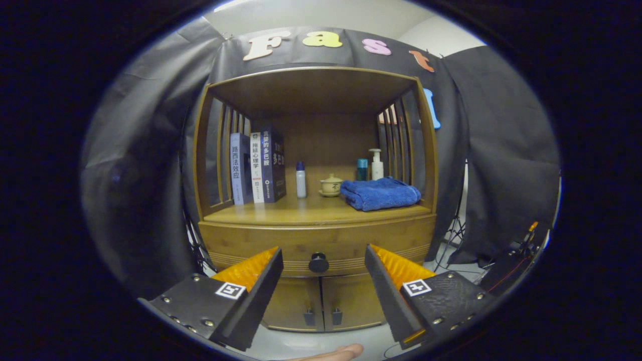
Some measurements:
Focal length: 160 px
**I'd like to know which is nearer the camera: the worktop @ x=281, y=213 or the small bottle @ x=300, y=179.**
The nearer to the camera, of the worktop @ x=281, y=213 and the small bottle @ x=300, y=179, is the worktop.

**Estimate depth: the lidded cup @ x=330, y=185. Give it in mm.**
Relative to the camera, the lidded cup @ x=330, y=185 sits at a depth of 530 mm.

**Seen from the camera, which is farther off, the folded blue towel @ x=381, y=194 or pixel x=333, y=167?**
Looking at the folded blue towel @ x=381, y=194 and pixel x=333, y=167, the one further back is pixel x=333, y=167.

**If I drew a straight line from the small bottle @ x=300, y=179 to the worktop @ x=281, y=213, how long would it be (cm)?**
The small bottle @ x=300, y=179 and the worktop @ x=281, y=213 are 20.2 cm apart.

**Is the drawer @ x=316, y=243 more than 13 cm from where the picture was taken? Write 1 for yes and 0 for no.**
1

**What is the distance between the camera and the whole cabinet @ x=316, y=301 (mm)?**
Looking through the camera, the whole cabinet @ x=316, y=301 is about 331 mm away.

